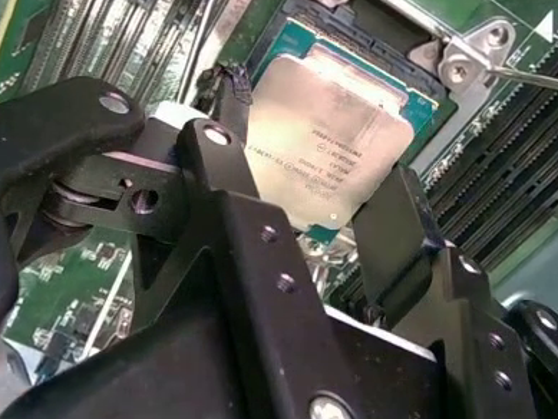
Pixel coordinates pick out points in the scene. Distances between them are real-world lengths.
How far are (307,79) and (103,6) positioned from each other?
2.25 inches

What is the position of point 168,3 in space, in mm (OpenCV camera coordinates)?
(-29, -54, 146)

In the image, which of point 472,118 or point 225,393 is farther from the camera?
point 472,118

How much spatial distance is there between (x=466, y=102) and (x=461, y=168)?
0.074 feet

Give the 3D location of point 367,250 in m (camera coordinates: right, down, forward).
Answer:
(0.024, 0.011, 0.152)

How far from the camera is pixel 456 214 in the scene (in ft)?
0.605

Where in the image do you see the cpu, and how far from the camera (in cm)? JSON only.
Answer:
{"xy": [332, 139], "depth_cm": 15.1}

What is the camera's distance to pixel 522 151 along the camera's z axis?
0.167 meters

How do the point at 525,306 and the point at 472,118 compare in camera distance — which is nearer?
the point at 525,306

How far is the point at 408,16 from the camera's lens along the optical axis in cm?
14.5

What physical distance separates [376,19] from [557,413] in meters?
0.101

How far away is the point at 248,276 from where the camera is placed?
77mm

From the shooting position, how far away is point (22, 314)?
0.710 feet

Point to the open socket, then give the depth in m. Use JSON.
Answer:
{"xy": [375, 30], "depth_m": 0.150}

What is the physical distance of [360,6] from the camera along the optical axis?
0.480 feet

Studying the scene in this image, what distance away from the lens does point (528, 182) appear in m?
0.175

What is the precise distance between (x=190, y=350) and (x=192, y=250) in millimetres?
25

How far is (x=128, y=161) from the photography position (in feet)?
0.334

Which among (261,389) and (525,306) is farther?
(525,306)
